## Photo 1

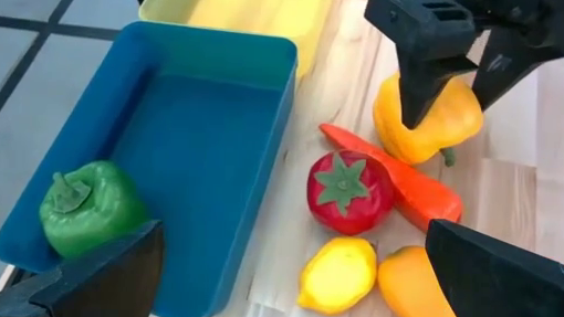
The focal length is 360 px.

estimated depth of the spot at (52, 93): 157.4 cm
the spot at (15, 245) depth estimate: 26.9 cm
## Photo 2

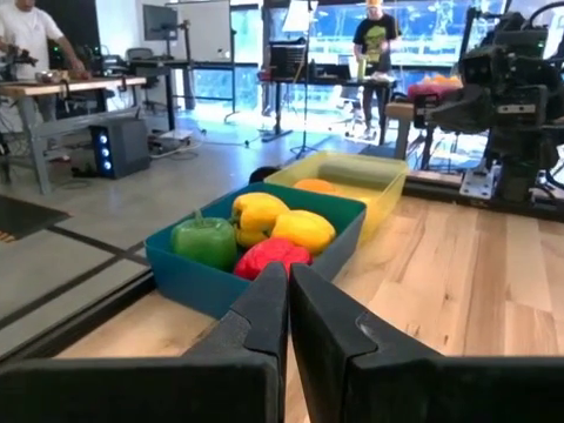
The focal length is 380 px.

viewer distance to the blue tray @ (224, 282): 36.2 cm
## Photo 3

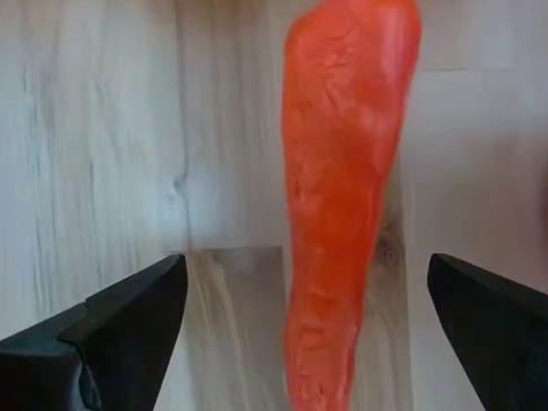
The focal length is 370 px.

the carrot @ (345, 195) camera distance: 9.9 cm
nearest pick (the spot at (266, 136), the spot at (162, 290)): The spot at (162, 290)
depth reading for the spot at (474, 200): 13.3 cm
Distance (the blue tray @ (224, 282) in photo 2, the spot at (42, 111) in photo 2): 345.6 cm
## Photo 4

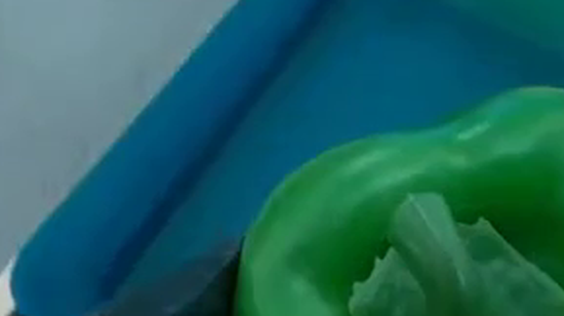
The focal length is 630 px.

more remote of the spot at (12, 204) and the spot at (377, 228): The spot at (12, 204)
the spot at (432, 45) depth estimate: 32.2 cm
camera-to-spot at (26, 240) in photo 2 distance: 228.7 cm
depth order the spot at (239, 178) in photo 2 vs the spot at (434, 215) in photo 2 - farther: The spot at (239, 178) in photo 2
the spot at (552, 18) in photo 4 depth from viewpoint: 31.1 cm
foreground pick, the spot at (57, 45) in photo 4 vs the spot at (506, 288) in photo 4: The spot at (506, 288) in photo 4
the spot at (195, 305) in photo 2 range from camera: 40.2 cm
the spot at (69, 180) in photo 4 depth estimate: 126.7 cm
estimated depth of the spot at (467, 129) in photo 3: 13.4 cm
